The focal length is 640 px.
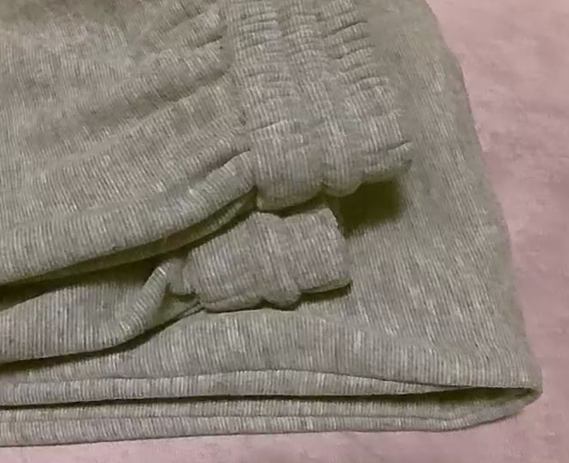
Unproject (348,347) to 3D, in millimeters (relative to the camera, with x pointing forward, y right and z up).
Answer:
(198, 20, -36)

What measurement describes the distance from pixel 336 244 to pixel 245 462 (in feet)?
0.249

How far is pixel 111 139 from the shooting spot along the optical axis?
20.0cm

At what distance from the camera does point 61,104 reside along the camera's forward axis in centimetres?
21.1

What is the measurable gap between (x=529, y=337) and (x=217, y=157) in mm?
135

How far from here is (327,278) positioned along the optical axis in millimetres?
203

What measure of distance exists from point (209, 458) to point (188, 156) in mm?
96

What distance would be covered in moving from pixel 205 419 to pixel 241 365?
0.078 feet

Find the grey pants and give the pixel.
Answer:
(19, 180)

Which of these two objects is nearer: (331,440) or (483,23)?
(331,440)

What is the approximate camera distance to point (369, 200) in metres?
0.230

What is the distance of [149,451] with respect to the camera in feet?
0.646

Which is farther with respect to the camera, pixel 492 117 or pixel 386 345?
pixel 492 117

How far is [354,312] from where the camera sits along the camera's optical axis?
20.6cm

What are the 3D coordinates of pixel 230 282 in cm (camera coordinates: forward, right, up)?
(20.0, -1.7, -1.6)

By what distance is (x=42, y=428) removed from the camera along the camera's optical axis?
19.4 cm

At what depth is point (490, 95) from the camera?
1.024ft
